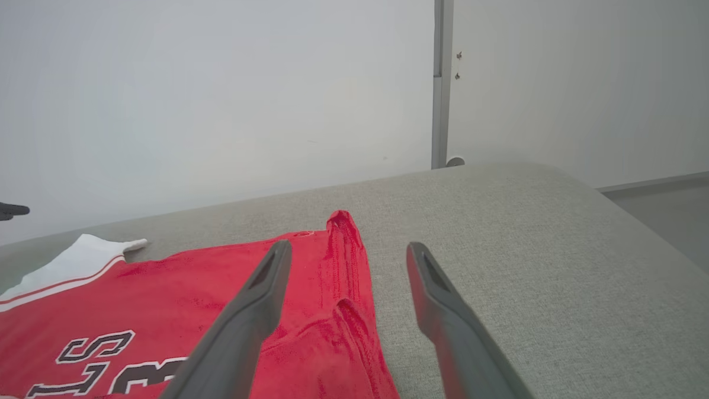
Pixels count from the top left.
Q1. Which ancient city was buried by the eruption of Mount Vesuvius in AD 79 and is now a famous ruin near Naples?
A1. The city was Pompeii.

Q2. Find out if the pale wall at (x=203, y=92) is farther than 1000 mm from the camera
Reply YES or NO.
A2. NO

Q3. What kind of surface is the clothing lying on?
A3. It is lying on a flat, speckled grey surface.

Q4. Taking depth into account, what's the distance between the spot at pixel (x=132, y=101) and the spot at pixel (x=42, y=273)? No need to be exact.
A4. 325 mm

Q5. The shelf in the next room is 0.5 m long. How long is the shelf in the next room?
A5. 0.5 m

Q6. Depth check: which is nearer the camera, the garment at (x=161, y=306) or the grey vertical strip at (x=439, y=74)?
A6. The garment

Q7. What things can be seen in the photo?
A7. Red and white garment, grey surface, pale walls, grey vertical strip, gripper fingers

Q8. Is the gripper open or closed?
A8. The gripper is open, with a gap between its two fingers.

